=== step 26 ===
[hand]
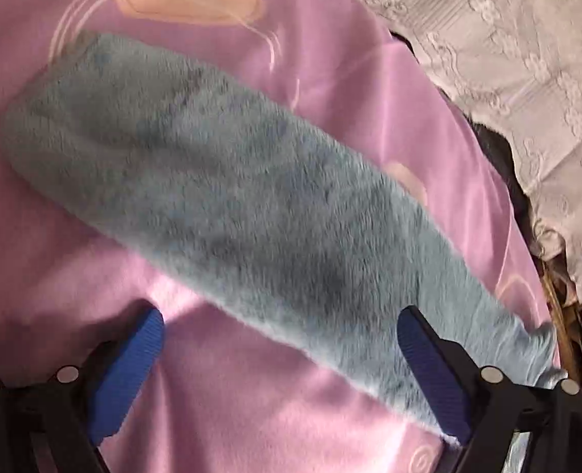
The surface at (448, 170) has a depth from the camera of 259 mm.
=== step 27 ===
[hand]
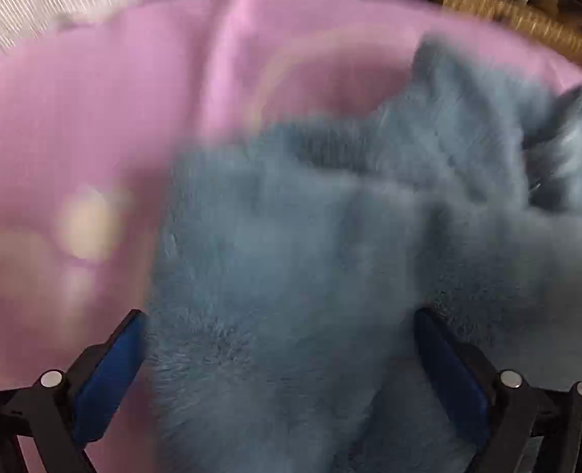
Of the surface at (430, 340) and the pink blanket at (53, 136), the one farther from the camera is the pink blanket at (53, 136).
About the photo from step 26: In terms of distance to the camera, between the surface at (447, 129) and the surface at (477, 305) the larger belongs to the surface at (447, 129).
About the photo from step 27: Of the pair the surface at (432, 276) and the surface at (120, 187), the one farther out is the surface at (120, 187).
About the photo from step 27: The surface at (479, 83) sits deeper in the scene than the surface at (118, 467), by 23 mm.
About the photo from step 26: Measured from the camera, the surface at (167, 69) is 121 mm away.
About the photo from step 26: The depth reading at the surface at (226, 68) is 148 mm.
